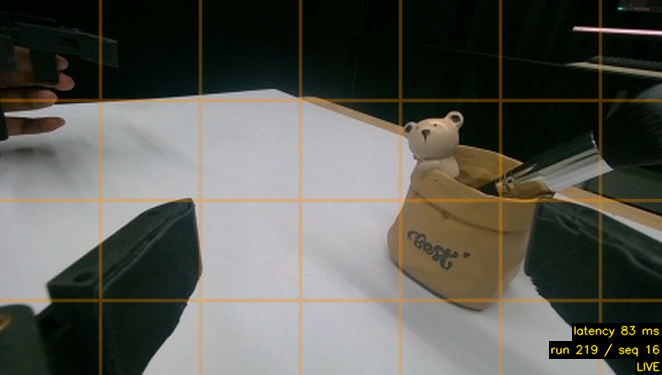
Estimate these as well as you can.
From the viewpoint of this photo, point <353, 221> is 28 centimetres away.
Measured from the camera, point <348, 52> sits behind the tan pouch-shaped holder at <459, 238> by 133 centimetres.
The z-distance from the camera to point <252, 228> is 26 centimetres.
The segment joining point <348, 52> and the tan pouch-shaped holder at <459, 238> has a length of 147 centimetres.
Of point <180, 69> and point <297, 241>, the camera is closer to point <297, 241>.
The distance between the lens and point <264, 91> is 68 centimetres.
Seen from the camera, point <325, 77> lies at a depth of 159 centimetres.
